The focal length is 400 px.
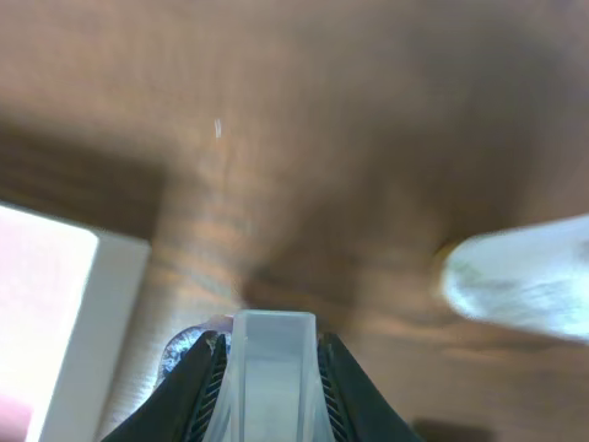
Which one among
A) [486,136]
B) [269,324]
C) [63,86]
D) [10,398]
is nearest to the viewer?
[269,324]

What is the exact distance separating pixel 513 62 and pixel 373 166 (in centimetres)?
13.5

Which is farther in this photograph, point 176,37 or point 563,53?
point 563,53

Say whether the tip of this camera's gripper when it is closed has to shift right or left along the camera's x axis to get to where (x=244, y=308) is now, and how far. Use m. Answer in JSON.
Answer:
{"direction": "left", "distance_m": 0.027}

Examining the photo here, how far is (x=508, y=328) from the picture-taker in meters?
0.281

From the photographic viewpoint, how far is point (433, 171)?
28.9cm

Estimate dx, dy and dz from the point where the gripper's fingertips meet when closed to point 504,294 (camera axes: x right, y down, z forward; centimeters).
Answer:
(10.5, 0.0, 9.8)

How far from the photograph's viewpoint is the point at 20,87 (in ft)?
0.876

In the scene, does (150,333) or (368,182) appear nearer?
(150,333)

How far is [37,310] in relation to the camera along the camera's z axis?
0.821ft

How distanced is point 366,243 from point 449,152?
0.090 meters

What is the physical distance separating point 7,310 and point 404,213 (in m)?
0.275

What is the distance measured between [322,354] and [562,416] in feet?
0.919

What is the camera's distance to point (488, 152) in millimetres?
294

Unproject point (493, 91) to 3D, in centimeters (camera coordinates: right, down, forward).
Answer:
(14.6, -9.5, 30.1)

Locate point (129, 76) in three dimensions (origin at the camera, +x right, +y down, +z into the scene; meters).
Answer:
(-0.118, -0.103, 0.276)

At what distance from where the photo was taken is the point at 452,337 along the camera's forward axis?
276 millimetres

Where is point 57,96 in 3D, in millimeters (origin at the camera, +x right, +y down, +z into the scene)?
(-168, -88, 269)

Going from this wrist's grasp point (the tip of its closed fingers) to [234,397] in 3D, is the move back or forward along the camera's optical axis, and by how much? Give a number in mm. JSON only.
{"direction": "back", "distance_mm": 18}

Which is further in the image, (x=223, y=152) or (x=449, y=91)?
(x=449, y=91)

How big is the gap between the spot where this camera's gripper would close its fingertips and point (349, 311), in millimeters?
184

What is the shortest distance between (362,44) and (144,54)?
0.159m

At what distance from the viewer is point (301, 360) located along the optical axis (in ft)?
0.271

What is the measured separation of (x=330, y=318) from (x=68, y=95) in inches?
9.48

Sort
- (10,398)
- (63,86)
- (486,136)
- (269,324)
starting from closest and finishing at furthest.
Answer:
(269,324) → (10,398) → (63,86) → (486,136)

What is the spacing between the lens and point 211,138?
27.6cm

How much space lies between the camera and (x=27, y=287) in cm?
25.1
